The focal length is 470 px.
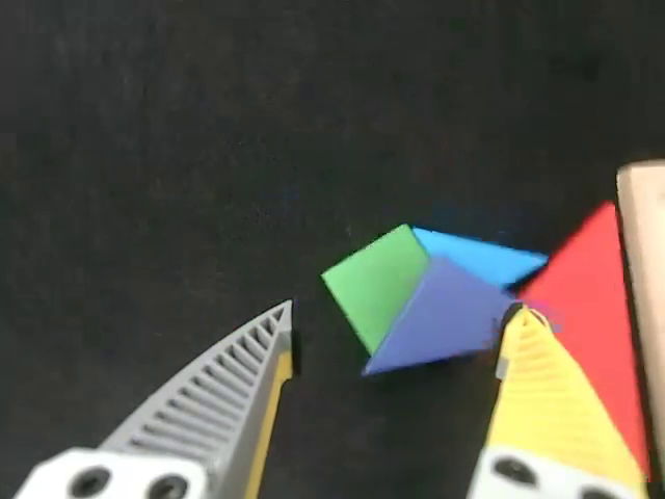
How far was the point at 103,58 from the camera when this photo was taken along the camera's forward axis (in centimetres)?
19.5

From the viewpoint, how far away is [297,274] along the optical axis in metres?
0.177

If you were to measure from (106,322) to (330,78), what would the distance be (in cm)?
12.9

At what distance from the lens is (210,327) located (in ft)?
0.586

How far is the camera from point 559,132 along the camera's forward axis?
17.2 centimetres

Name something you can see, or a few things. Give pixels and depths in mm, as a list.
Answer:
- violet-blue triangle (442, 313): 150 mm
- green square (375, 287): 164 mm

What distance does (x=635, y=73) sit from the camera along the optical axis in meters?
0.171

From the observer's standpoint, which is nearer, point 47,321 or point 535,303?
point 535,303

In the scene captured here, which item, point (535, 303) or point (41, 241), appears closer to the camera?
point (535, 303)

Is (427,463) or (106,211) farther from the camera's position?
(106,211)

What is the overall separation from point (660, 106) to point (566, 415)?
0.137 metres

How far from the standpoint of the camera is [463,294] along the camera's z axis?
149mm

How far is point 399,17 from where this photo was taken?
7.23 inches

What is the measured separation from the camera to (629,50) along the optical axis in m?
0.172

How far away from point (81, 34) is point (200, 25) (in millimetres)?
51

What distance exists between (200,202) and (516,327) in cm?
12.3

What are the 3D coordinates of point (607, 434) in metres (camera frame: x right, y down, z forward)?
(0.050, 0.033, 0.083)

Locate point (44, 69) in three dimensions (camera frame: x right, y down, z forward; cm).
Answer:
(-11.6, -7.3, 19.8)
